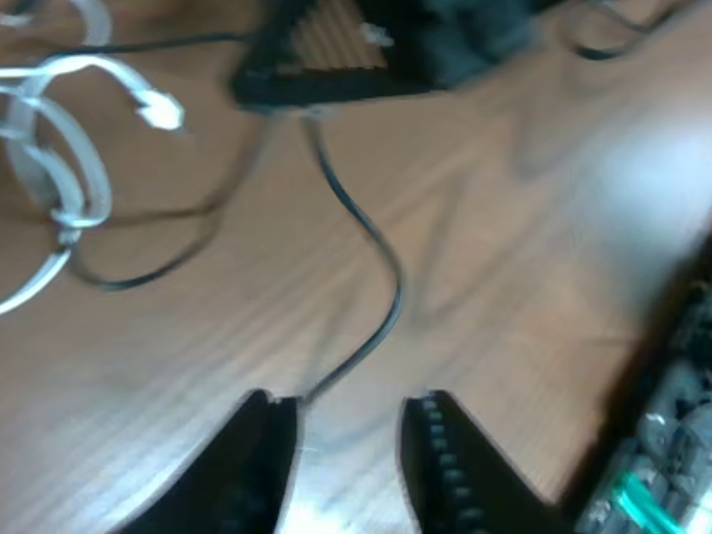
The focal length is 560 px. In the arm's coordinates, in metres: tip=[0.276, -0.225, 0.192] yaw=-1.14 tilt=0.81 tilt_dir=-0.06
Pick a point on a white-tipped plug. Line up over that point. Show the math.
White-tipped plug: at (161, 109)
Going straight down, the gripper lands at: (165, 380)
Error right in the image ≈ -0.014 m
Error up in the image ≈ 0.137 m
Image right, in the arm's axes = (cos(yaw), sin(yaw)) = (cos(-1.14), sin(-1.14)) = (0.418, -0.909)
Image up, in the arm's axes = (-sin(yaw), cos(yaw)) = (0.909, 0.418)
Move = error right * image right + error up * image up = -0.014 * (0.418, -0.909) + 0.137 * (0.909, 0.418) = (0.119, 0.070) m
Goal = tip + move = (0.276, -0.225) + (0.119, 0.070) = (0.395, -0.155) m
Length of the move = sqrt(0.119^2 + 0.070^2) = 0.138 m
Lined up to begin with (within 0.02 m)? 0.138 >= 0.02, so no
